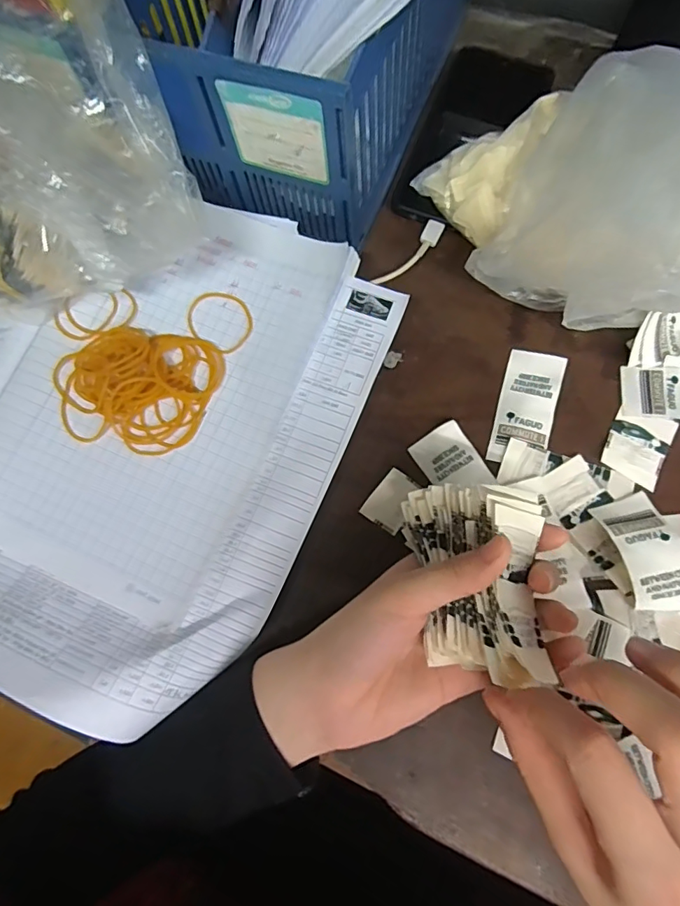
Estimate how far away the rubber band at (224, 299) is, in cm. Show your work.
Edges: (189, 305), (248, 338)
Actual size ~ 4.3 cm
Apparent size = sqrt((248 - 189)**2 + (338 - 305)**2) = 68 px
Focal length ~ 500 px
Depth = focal length * actual size / apparent size = 500 * 4.3 / 68 = 31.6 cm
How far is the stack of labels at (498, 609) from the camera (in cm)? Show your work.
Edges: (495, 495), (496, 686)
Actual size ~ 9.1 cm
Apparent size = sqrt((496 - 495)**2 + (686 - 495)**2) = 191 px
Depth = focal length * actual size / apparent size = 500 * 9.1 / 191 = 23.8 cm
